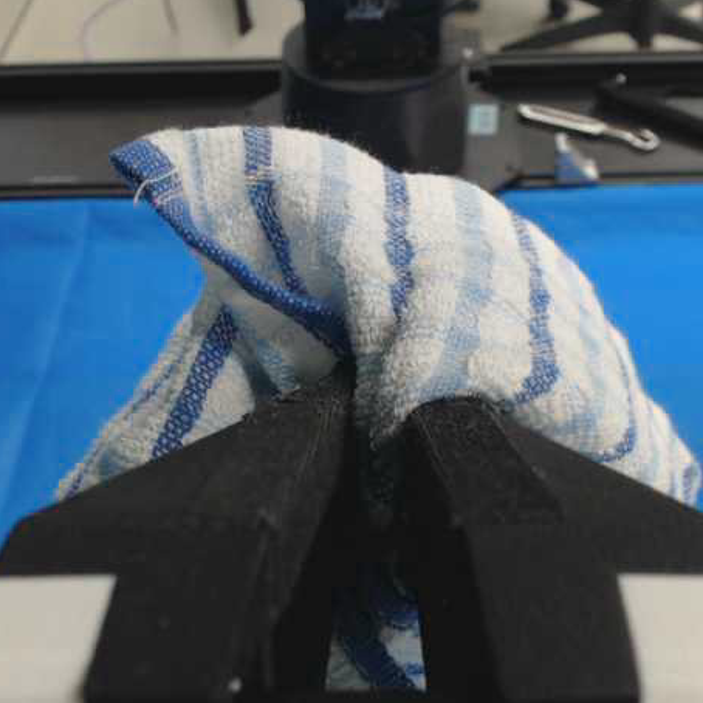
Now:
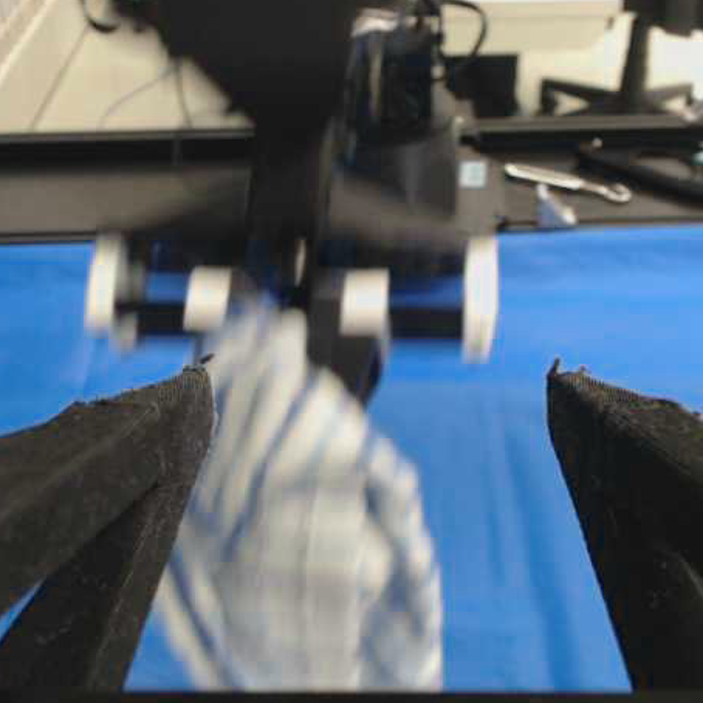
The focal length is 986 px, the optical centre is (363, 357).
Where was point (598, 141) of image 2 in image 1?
[622, 77]
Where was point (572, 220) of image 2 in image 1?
[594, 175]
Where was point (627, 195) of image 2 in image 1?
[655, 142]
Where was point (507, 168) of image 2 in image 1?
[519, 109]
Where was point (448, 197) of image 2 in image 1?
[456, 148]
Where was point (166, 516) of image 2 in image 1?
on the gripper
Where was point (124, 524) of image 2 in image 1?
on the gripper
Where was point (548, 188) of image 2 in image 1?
[568, 136]
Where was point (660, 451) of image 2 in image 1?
on the gripper
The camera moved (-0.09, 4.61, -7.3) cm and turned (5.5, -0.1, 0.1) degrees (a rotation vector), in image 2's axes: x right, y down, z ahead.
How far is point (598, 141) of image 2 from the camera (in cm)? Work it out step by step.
Same point in image 1: (622, 77)
Lens distortion: small
With the camera's turn undone = (622, 77) rotated by (-5.5, 0.1, -0.1) degrees = (618, 176)
Shift in y = 176 - 141 = 35 px
Pixels from centre = 176 - 357 = -181 px
Depth = (focal length * move down - pixels from centre * move ahead) / shift = (986 * 4.61 - (-181) * (-7.3)) / 35 = (4545.46 - 1321.3) / 35 = 3224.16 / 35 = 92.1 cm
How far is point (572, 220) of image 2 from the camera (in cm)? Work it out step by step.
Same point in image 1: (594, 175)
Lens distortion: small
With the camera's turn undone = (594, 175) rotated by (-5.5, 0.1, -0.1) degrees = (593, 271)
Shift in y = 271 - 220 = 51 px
Pixels from centre = 271 - 357 = -86 px
Depth = (focal length * move down - pixels from centre * move ahead) / shift = (986 * 4.61 - (-86) * (-7.3)) / 51 = (4545.46 - 627.8) / 51 = 3917.66 / 51 = 76.8 cm
